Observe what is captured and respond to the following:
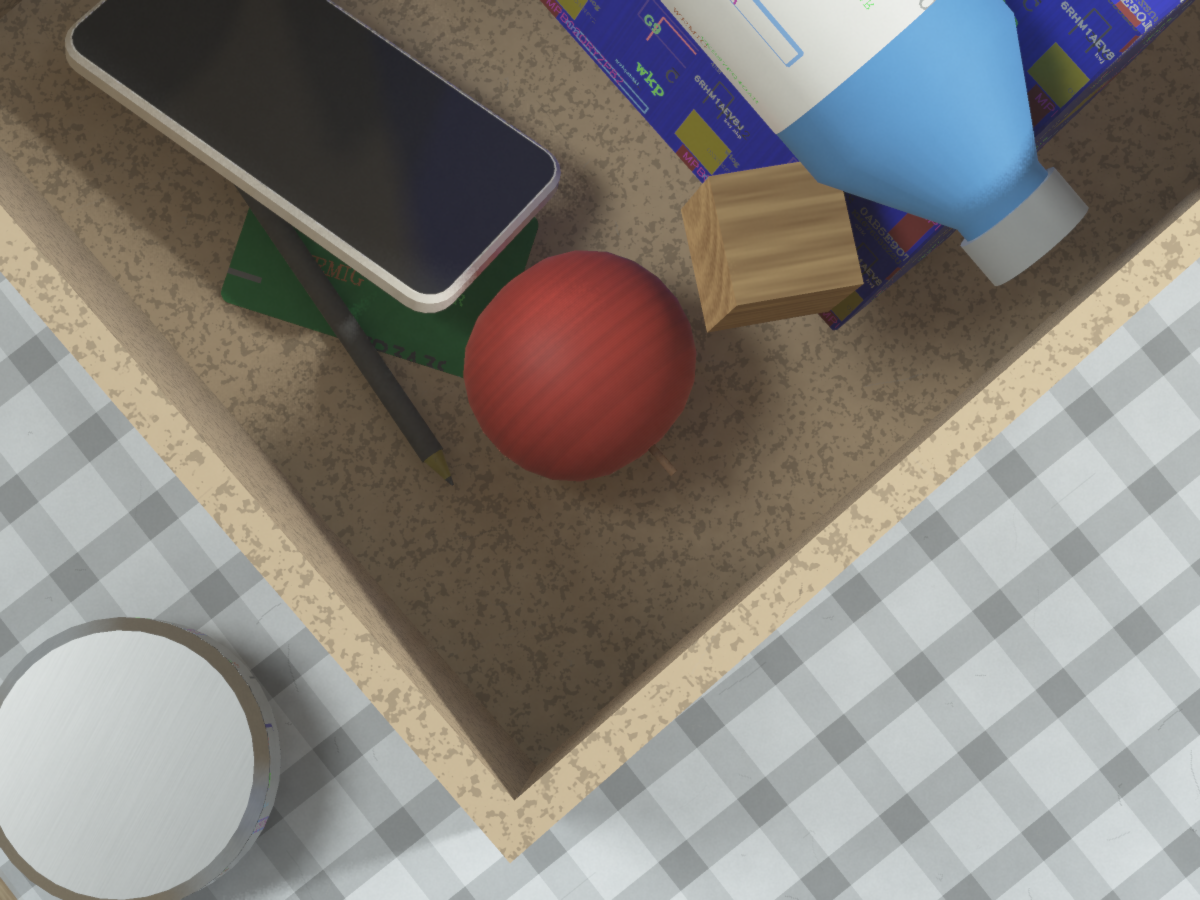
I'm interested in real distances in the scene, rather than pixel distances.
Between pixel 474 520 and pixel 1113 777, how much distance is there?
0.208m

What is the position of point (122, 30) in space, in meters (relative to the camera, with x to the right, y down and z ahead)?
(-0.141, -0.124, 0.770)

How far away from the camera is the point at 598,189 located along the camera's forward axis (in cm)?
79.6

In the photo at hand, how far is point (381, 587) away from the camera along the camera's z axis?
0.784m

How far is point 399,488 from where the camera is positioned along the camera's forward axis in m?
0.788

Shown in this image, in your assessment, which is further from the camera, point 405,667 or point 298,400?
point 298,400

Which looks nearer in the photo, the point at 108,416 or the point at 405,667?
the point at 405,667

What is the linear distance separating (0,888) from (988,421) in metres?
1.151

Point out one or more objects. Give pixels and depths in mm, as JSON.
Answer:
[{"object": "can", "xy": [133, 761], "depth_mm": 748}, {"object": "phone", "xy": [326, 132], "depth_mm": 764}]

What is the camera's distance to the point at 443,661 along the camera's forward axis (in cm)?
77.1

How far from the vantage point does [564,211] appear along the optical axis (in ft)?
2.609

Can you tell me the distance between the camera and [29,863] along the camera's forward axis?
2.447ft

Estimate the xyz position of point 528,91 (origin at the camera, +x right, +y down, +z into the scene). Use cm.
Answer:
(-2.2, -11.0, 79.8)

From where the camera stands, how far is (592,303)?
0.727 meters

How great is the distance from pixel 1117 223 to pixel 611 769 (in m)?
0.311

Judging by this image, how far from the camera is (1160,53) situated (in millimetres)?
800

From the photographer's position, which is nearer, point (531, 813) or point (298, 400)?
point (531, 813)

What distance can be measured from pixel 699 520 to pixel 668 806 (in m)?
0.087
